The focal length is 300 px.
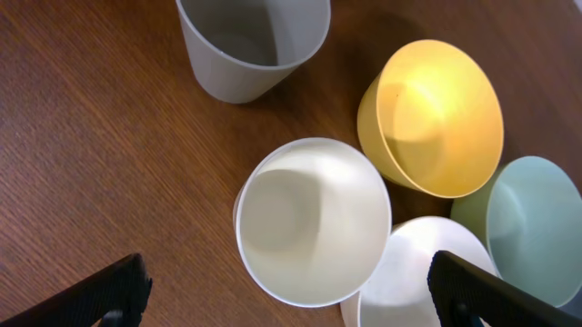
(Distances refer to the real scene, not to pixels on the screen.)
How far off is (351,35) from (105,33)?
0.620 feet

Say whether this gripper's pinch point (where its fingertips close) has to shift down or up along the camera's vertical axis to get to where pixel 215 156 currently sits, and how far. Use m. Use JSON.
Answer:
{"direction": "up", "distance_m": 0.039}

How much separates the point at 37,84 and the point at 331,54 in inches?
8.10

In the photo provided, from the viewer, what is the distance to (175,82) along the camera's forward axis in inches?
8.05

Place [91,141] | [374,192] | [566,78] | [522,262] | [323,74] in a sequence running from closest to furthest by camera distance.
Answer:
[374,192] < [91,141] < [323,74] < [522,262] < [566,78]

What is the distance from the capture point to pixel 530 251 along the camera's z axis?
0.279 metres

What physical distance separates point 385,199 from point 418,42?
135 mm

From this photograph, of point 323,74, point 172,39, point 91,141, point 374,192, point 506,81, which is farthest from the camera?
point 506,81

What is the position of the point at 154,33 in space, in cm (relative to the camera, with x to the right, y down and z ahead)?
(-9.6, -9.2, 20.4)

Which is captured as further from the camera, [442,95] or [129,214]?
[442,95]

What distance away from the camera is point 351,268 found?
15.3 cm

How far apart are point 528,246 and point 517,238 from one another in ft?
0.035

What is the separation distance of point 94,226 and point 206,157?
7.9 cm

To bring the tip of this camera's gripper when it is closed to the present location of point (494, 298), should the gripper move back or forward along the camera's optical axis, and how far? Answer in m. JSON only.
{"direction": "back", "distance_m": 0.028}

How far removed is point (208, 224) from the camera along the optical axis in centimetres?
19.8

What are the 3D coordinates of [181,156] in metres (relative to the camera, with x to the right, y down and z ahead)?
(-0.075, -0.005, 0.199)

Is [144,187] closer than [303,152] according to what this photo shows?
No

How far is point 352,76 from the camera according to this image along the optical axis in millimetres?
253

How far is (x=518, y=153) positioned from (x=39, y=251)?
0.412 meters

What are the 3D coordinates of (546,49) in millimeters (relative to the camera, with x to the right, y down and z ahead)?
(300, -136, 345)

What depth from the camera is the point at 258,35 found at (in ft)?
0.706

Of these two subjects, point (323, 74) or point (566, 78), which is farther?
point (566, 78)

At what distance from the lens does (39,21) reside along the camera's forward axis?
0.600 ft

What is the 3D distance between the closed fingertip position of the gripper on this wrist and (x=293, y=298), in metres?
0.045

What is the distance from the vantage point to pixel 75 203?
17.6 centimetres

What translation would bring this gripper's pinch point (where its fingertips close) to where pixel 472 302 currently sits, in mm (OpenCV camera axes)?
(47, 1, -21)

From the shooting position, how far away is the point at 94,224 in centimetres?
17.7
